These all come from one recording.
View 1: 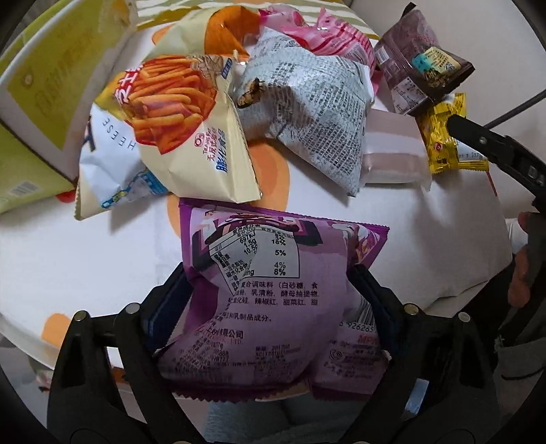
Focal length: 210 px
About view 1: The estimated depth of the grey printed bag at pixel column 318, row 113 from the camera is 11.7 cm.
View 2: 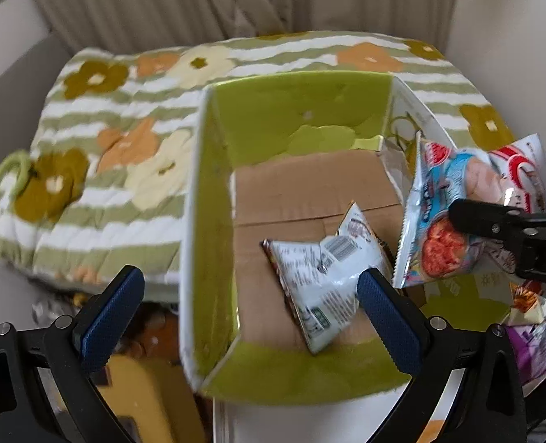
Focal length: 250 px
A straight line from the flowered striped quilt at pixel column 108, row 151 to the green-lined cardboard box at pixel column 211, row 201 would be 66.4 cm long.
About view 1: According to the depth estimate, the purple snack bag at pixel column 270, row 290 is 6.9 cm from the camera.
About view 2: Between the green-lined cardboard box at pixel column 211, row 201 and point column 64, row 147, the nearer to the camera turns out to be the green-lined cardboard box at pixel column 211, row 201.
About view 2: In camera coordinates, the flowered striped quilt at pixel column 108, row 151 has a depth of 66.7 cm.
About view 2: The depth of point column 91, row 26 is 74.4 cm.
